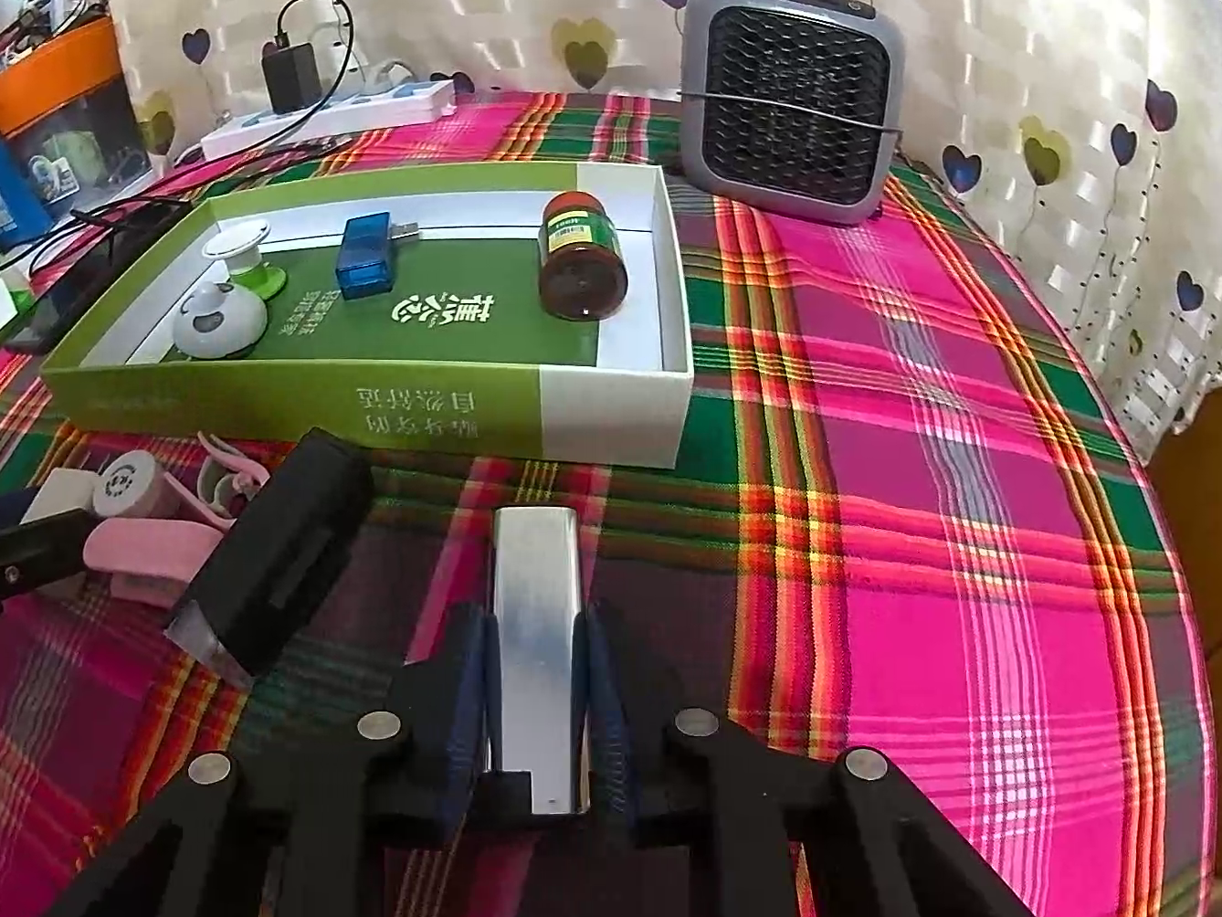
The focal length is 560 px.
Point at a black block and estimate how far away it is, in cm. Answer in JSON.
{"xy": [279, 558], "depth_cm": 11.7}
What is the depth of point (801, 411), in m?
0.167
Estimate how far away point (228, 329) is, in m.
0.191
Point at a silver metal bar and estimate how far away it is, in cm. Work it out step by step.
Position in the image: (534, 595)
Edge pixels: (498, 662), (573, 660)
Size in the image = sqrt((573 - 498)^2 + (662 - 660)^2) = 75 px
Physical size: about 1.6 cm
Distance from the camera = focal length * physical size / size in the image = 560 * 1.6 / 75 = 11.9 cm
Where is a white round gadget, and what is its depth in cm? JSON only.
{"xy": [219, 316], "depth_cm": 19.1}
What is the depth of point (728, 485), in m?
0.151
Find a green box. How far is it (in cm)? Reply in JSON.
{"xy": [352, 412], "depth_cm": 15.3}
